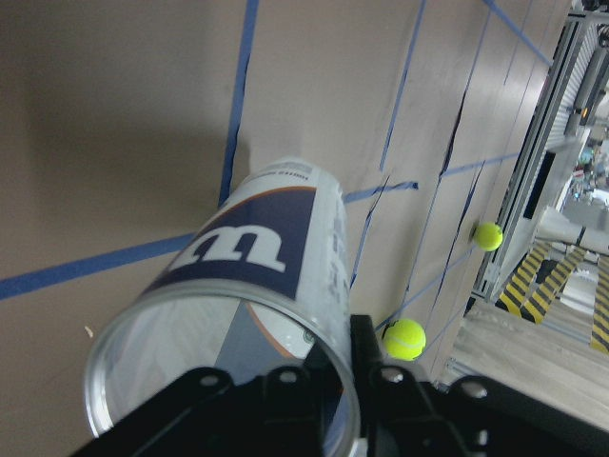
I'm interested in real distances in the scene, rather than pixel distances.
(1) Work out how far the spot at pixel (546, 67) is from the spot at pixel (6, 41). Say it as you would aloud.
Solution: One hundred twenty-two centimetres.
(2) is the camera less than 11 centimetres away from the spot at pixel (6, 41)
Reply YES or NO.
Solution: NO.
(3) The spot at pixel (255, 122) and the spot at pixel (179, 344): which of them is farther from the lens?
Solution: The spot at pixel (255, 122).
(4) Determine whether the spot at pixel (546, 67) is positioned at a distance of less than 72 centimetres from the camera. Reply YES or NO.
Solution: NO.
